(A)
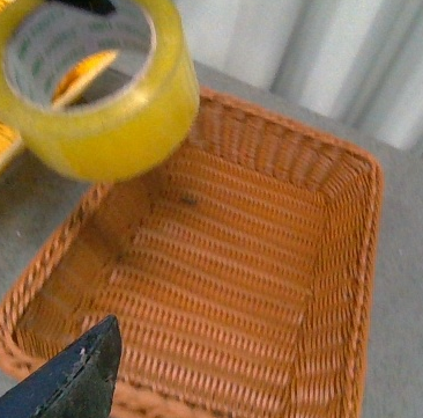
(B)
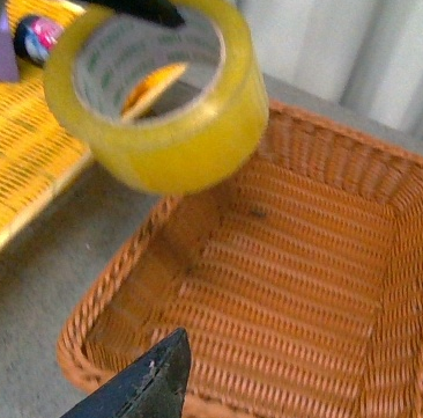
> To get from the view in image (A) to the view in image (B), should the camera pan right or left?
left
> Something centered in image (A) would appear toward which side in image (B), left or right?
right
